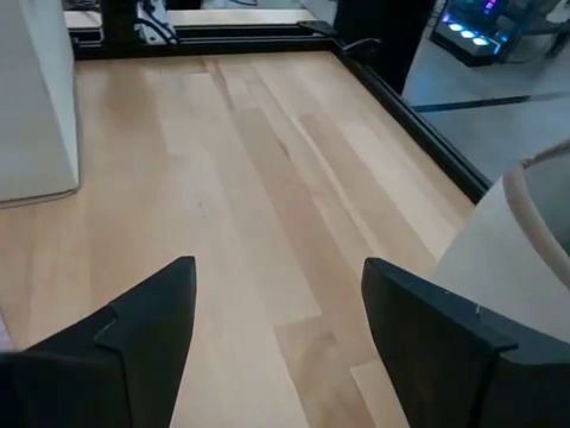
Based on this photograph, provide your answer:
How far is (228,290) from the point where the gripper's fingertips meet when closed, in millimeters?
240

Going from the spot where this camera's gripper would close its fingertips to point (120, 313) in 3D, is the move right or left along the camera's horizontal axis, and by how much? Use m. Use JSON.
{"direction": "left", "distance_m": 0.029}

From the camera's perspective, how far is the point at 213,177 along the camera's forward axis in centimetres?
43.4

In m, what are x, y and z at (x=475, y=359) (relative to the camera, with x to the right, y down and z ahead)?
(0.031, 0.024, 0.067)

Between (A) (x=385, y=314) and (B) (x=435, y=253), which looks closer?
(A) (x=385, y=314)

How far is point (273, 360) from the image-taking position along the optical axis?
0.304 m

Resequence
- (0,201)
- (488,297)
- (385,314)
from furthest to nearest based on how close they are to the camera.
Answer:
(0,201) > (488,297) > (385,314)

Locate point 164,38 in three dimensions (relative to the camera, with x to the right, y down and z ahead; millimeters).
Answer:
(-196, -285, 610)

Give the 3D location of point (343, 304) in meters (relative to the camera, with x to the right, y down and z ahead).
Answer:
(0.051, 0.081, 0.351)

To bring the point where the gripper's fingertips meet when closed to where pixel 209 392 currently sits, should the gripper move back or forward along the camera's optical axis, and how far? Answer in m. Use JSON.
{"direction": "forward", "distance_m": 0.168}

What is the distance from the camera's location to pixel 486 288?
21.0 cm

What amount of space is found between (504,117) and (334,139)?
2.573 meters

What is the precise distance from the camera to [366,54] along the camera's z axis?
2.262 ft

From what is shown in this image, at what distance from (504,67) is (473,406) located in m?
3.803

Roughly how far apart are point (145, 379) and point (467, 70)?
3.527m

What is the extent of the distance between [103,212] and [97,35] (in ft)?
1.277

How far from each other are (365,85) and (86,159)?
0.444m

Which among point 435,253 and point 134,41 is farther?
point 134,41

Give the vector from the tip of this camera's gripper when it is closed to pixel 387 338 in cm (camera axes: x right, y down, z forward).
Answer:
(2.5, 1.1, -1.4)

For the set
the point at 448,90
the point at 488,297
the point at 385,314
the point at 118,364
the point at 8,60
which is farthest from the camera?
the point at 448,90

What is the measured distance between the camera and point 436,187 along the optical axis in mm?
493

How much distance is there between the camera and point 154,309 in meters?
0.071

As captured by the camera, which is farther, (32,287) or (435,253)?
(435,253)

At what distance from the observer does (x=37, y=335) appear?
27.9cm

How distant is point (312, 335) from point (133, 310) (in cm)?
27.3

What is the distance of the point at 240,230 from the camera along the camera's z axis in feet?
1.278

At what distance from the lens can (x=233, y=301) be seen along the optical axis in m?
0.332
